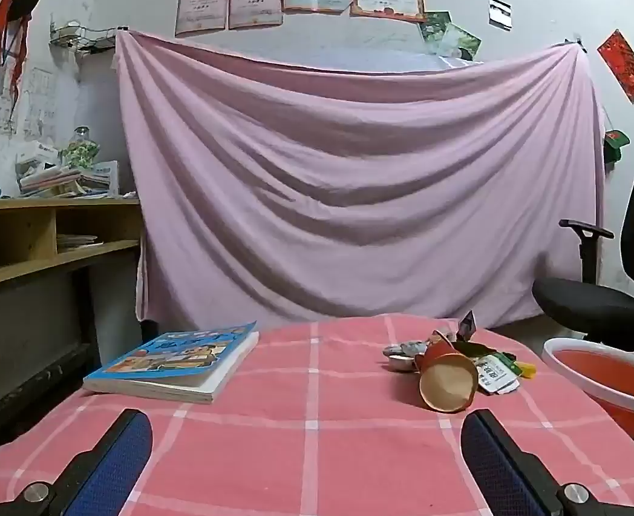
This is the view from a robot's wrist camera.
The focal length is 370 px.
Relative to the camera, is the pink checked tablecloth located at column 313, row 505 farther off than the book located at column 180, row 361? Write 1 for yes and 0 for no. 0
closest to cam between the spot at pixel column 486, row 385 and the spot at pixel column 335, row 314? spot at pixel column 486, row 385
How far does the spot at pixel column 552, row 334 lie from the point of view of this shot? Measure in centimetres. 131.2
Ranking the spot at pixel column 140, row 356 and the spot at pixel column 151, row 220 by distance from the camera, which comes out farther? spot at pixel column 151, row 220
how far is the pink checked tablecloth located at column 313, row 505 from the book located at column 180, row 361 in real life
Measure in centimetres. 20.2
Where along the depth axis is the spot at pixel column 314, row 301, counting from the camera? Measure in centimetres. 119.3
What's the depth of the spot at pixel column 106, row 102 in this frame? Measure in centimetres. 116.4
